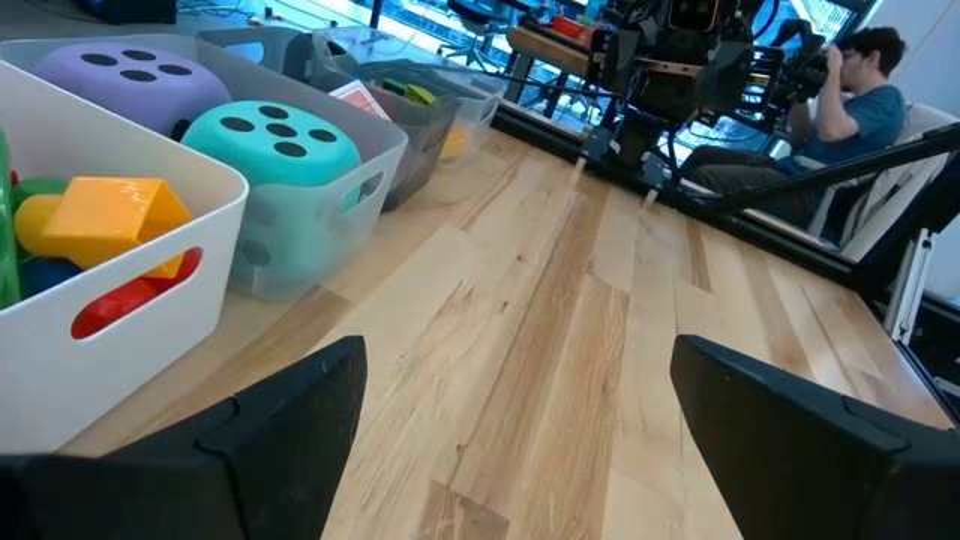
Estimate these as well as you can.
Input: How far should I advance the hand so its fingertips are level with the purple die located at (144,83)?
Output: Around 18.4 cm
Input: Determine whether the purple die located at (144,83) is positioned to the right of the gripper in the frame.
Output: Nope
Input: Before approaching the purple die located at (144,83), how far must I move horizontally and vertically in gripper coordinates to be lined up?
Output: 19.5 cm left; 6.4 cm up
